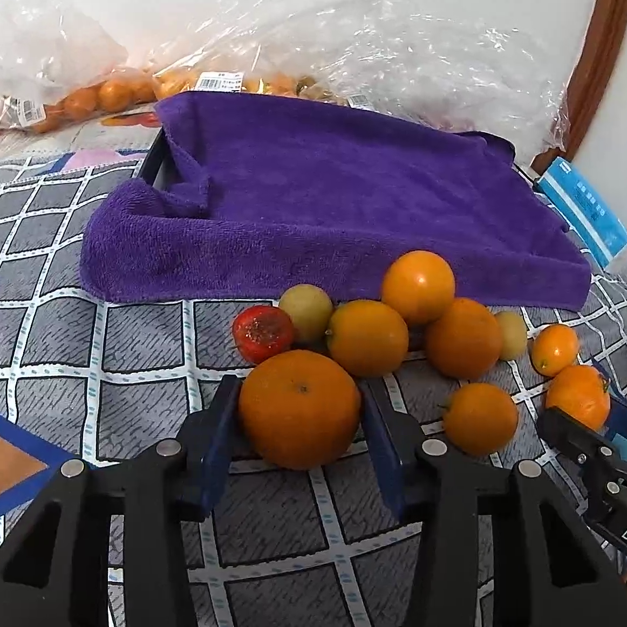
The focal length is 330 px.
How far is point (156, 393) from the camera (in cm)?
11.3
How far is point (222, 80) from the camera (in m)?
0.289
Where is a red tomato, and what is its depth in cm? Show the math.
Location: (264, 333)
Edges: (235, 344), (291, 318)
Size in pixels = sqrt((291 - 235)^2 + (344 - 318)^2) = 62 px
Physical size: about 2.4 cm
Depth = focal length * physical size / size in pixels = 330 * 2.4 / 62 = 12.8 cm
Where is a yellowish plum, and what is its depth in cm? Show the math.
Location: (305, 312)
Edges: (296, 285), (322, 339)
Size in pixels = sqrt((322 - 296)^2 + (339 - 285)^2) = 60 px
Physical size: about 2.5 cm
Depth = focal length * physical size / size in pixels = 330 * 2.5 / 60 = 13.8 cm
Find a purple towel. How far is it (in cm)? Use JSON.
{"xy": [334, 206], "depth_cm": 21.0}
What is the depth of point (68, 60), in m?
0.185
